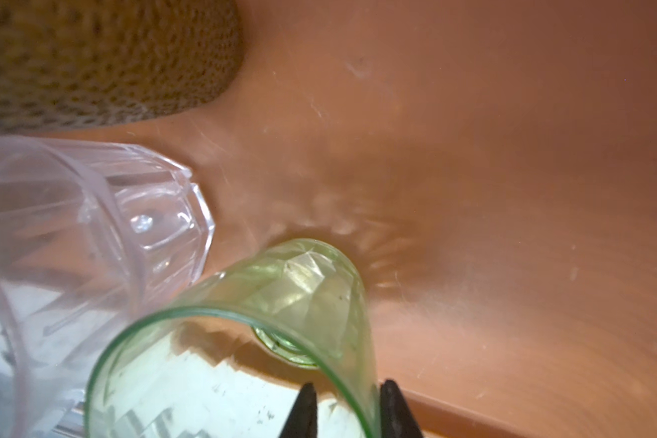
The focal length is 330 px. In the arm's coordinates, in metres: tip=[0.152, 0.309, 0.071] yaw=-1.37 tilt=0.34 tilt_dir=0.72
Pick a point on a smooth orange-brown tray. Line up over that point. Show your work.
Smooth orange-brown tray: pixel (533, 103)
Spot straight below the gripper: (361, 308)
Offset right in the picture ≈ 0.064 m
Offset up in the picture ≈ 0.081 m
Picture right, in the arm's axes = (cos(yaw), sin(yaw)) = (cos(-1.37), sin(-1.37)) = (0.199, -0.980)
Picture up, in the arm's axes = (-sin(yaw), cos(yaw)) = (0.980, 0.199)
Move = offset right * picture right + offset up * picture up = 0.064 * (0.199, -0.980) + 0.081 * (0.980, 0.199) = (0.092, -0.047) m
New position = tip + move = (0.152, 0.309) + (0.092, -0.047) = (0.244, 0.262) m
Distance to move = sqrt(0.092^2 + (-0.047)^2) = 0.103 m
Lined up before the move (within 0.02 m)? 0.103 >= 0.02, so no
